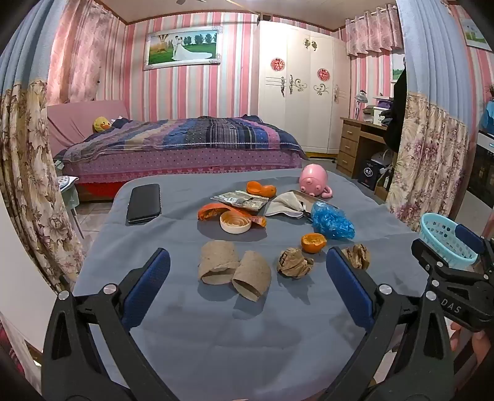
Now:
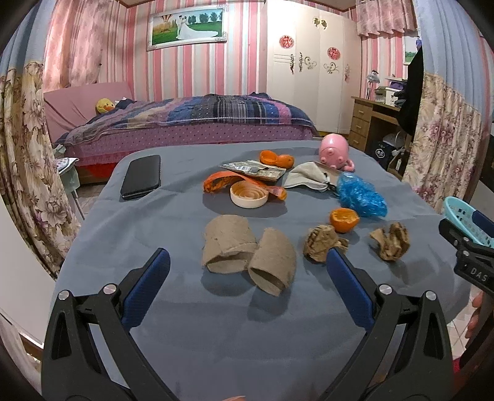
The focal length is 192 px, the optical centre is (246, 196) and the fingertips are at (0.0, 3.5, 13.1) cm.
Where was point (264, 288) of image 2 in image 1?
[245, 295]
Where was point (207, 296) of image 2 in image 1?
[201, 302]
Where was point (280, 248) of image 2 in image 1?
[257, 265]
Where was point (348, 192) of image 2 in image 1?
[319, 219]
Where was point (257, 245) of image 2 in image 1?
[239, 263]
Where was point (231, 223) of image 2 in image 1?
[220, 246]
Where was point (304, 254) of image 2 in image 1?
[277, 270]
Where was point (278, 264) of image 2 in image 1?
[256, 278]
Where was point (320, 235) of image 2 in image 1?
[289, 256]
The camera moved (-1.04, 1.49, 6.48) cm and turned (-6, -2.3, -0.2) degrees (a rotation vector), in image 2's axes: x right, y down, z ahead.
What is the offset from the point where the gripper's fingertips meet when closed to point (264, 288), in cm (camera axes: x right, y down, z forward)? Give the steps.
In image 1: (245, 295)
Lens distortion: too large to triangulate
Depth by eye ≈ 16.9 cm
Right of the camera ≈ 1.7 cm
Down from the camera ≈ 8.9 cm
Offset = (right, down, depth) − fingertips = (1.7, 8.9, 16.9) − (0.0, 3.5, 13.1) = (1.7, 5.4, 3.8) cm
If I closed now, would that point be between the fingertips? no
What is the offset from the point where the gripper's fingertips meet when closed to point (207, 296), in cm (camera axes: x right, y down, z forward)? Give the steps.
In image 1: (201, 302)
Lens distortion: too large to triangulate
Depth by eye ≈ 16.5 cm
Right of the camera ≈ -3.8 cm
Down from the camera ≈ 9.8 cm
Offset = (right, down, depth) − fingertips = (-3.8, 9.8, 16.5) − (0.0, 3.5, 13.1) = (-3.8, 6.3, 3.4) cm
If I closed now, would that point be between the fingertips? no
